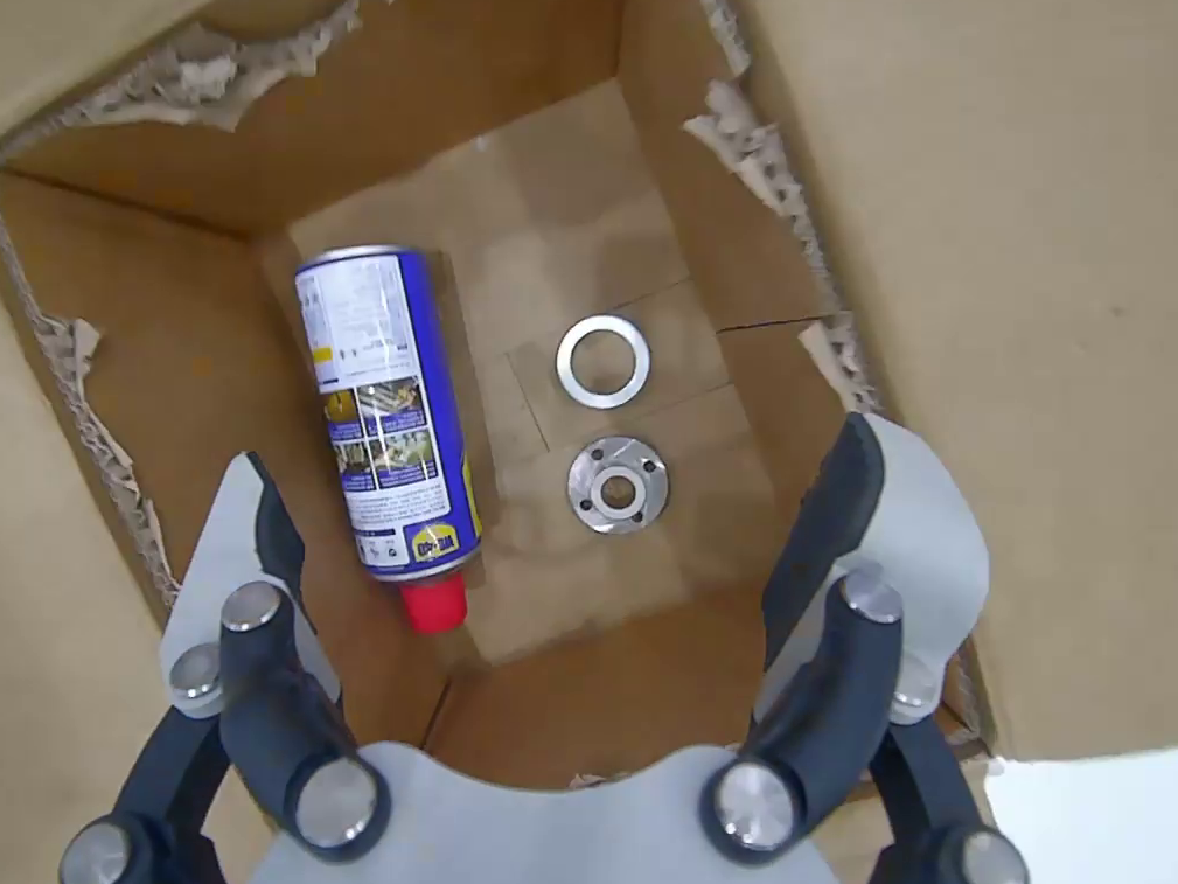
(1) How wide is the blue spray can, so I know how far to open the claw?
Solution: 6.0 centimeters
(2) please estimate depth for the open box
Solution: 13.4 centimeters
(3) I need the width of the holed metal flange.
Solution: 5.7 centimeters
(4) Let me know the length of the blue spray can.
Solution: 19.4 centimeters
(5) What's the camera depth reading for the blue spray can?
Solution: 26.1 centimeters
